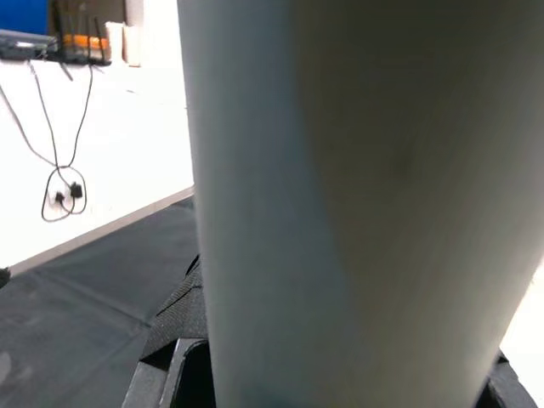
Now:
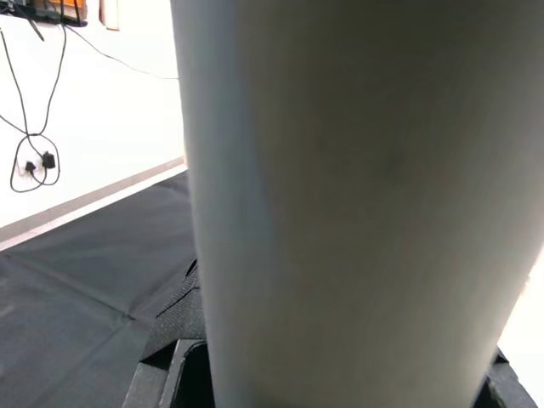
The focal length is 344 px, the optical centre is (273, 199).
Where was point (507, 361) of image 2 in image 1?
on the gripper
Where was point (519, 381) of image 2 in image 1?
on the gripper
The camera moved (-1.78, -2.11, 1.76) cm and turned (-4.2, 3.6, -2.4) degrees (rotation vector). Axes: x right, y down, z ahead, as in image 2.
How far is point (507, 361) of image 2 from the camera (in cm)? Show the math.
Match in image 1: it moves with the camera, so can't triangulate
Estimated depth ≈ 6.5 cm
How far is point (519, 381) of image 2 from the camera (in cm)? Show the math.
Match in image 1: it moves with the camera, so can't triangulate
Estimated depth ≈ 6.2 cm
